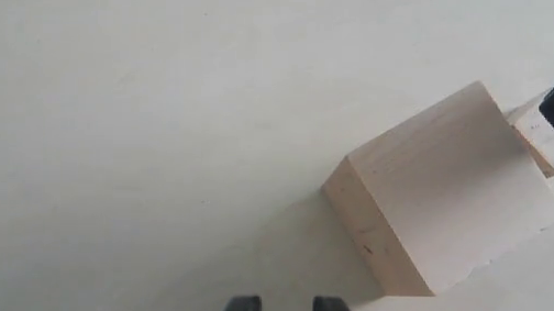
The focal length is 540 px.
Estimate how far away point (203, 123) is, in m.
0.331
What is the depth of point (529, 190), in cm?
26.0
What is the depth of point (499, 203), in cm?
25.7
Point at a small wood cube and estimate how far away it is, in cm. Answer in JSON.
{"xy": [444, 192], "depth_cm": 25.6}
